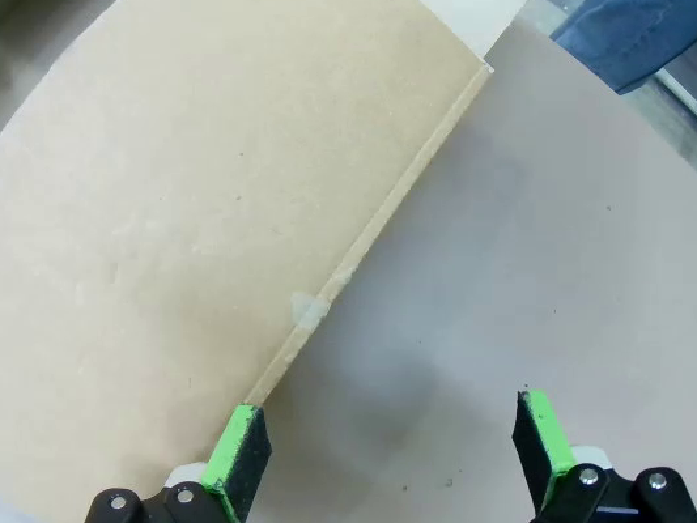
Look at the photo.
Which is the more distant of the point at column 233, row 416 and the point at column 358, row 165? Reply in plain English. The point at column 358, row 165.
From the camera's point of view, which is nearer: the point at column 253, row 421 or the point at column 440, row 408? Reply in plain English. It's the point at column 253, row 421.
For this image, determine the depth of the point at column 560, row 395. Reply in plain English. Its depth is about 263 mm.
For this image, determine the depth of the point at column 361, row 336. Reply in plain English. Its depth is about 258 mm.
